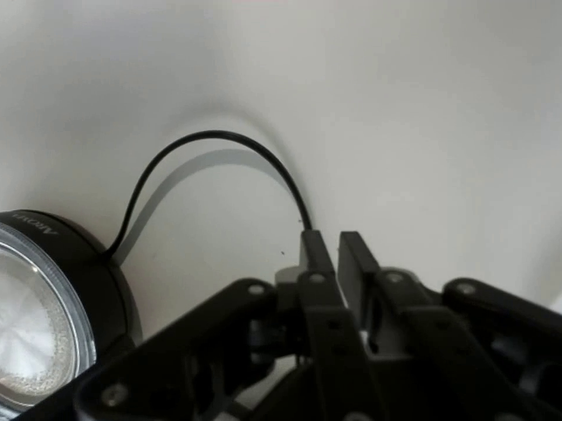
* **camera range to the point at (x=290, y=117):** 242 millimetres.
* **camera range to the point at (x=549, y=204):** 218 millimetres.
* **camera range to the point at (x=414, y=206):** 235 millimetres.
* **camera range to the point at (x=274, y=19):** 232 millimetres.
* **camera range to the point at (x=524, y=39):** 204 millimetres.
